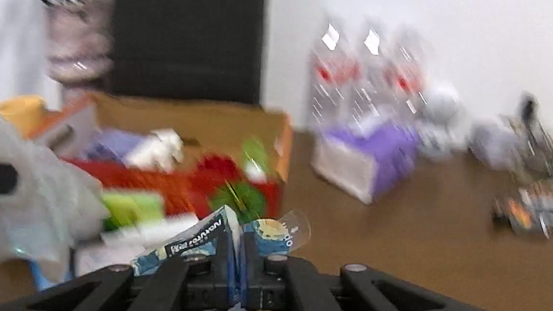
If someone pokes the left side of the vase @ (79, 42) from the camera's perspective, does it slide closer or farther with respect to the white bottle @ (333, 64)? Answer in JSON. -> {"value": "closer"}
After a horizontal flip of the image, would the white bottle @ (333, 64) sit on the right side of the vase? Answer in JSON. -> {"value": "no"}
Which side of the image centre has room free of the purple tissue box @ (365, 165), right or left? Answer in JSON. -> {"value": "left"}
